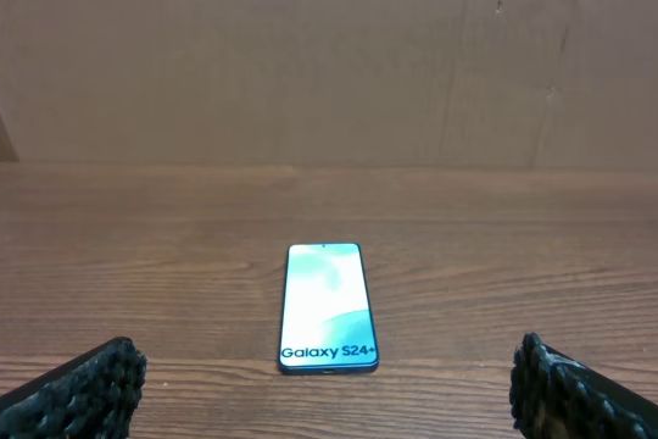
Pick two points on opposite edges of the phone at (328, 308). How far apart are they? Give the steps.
True size: about 7.3 cm
Edge pixels: (283, 308), (369, 308)
Size in pixels = 369 - 283 = 86 px
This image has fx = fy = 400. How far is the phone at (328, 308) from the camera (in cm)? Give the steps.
Depth = focal length * true size / size in pixels = 400 * 7.3 / 86 = 34.0 cm
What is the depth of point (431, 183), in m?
0.560
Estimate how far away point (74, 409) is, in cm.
7.4
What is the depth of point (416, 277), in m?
0.382
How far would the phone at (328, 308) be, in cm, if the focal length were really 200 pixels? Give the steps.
Depth = focal length * true size / size in pixels = 200 * 7.3 / 86 = 17.0 cm
